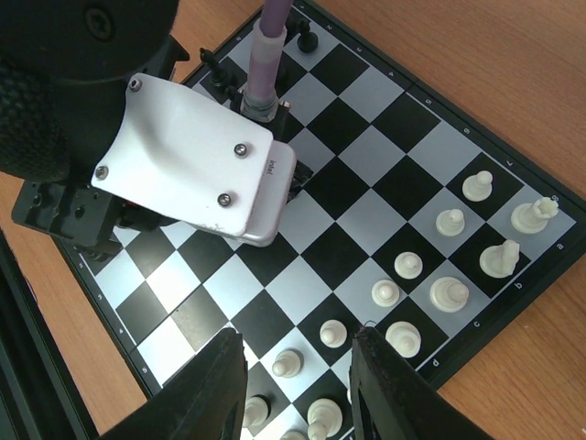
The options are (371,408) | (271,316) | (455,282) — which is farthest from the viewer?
(271,316)

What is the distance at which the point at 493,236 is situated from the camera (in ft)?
0.680

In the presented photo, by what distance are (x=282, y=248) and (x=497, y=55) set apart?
201 mm

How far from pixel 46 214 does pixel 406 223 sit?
0.631 ft

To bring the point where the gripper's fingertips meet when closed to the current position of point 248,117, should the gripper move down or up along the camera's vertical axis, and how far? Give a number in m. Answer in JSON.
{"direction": "up", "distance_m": 0.075}

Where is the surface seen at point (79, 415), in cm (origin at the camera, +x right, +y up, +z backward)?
(-16.0, -14.6, -26.5)

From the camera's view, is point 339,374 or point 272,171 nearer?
point 272,171

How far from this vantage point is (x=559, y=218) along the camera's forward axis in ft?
0.659

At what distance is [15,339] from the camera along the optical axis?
296 millimetres

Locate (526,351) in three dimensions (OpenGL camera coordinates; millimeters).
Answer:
(133, -76, -204)

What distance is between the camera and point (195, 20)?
0.324 meters

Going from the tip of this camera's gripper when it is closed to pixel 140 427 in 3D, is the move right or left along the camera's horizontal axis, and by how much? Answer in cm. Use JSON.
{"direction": "left", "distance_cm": 2.3}

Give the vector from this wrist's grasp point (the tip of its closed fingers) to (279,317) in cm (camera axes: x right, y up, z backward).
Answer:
(-1.0, -2.8, -13.1)

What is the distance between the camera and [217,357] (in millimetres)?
73

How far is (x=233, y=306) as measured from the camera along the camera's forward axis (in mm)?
236

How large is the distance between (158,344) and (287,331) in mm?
91

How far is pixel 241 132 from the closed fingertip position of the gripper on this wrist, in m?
0.083

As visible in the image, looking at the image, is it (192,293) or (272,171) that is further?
(192,293)

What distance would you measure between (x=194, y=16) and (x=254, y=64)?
0.262m

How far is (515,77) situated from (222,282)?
24.3cm

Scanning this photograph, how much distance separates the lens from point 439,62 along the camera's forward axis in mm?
257

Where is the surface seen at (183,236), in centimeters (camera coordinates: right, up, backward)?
(-7.9, -1.3, -25.6)

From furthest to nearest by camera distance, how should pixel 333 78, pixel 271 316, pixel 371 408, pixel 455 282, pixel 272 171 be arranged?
pixel 333 78 > pixel 271 316 > pixel 455 282 > pixel 272 171 > pixel 371 408

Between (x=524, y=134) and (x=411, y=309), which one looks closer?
(x=411, y=309)

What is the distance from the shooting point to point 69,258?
27.7 cm

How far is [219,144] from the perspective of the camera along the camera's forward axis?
0.137 meters

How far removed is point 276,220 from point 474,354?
0.143 meters
